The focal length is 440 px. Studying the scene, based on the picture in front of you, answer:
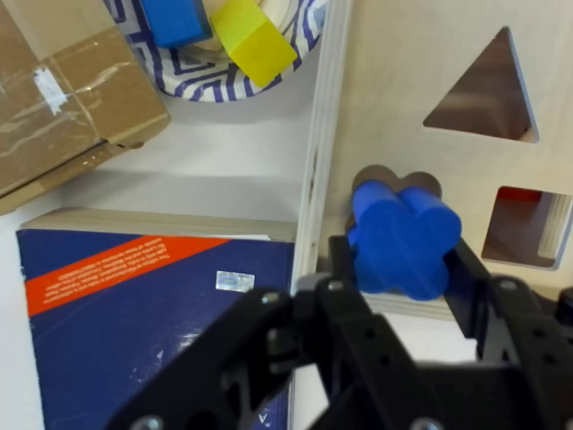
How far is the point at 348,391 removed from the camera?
0.088 m

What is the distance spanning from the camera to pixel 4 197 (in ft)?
0.967

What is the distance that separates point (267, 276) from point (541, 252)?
0.166 m

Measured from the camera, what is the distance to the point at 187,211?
13.25 inches

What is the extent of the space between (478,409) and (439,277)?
0.238 ft

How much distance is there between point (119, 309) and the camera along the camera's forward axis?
310 millimetres

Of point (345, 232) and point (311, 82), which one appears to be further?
point (311, 82)

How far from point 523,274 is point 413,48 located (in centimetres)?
11.2

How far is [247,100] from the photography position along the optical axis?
1.016ft

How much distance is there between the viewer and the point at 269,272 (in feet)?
0.969

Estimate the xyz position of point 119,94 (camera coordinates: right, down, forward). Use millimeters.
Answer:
(-96, -69, 258)

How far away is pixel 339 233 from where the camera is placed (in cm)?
19.2

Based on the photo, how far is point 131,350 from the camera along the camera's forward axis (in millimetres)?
319

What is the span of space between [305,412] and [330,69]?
30.2cm

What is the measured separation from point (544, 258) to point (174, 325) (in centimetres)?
23.6

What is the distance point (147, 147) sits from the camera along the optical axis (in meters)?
0.326

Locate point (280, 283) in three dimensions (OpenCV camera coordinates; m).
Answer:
(-0.004, 0.047, 0.297)

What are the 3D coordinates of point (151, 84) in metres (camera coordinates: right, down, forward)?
(-0.078, -0.076, 0.261)

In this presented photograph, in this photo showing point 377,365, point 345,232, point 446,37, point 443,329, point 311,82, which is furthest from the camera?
point 443,329

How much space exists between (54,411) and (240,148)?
241 mm

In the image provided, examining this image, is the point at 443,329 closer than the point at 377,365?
No

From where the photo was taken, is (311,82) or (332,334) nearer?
(332,334)

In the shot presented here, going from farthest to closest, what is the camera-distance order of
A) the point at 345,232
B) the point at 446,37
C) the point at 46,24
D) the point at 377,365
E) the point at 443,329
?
the point at 443,329, the point at 46,24, the point at 345,232, the point at 446,37, the point at 377,365
